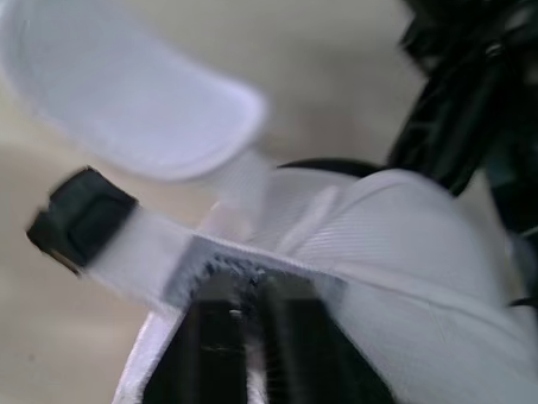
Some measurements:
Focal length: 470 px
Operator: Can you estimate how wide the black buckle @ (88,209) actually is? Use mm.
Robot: Approx. 16 mm
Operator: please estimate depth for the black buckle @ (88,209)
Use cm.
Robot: Approx. 10.3 cm
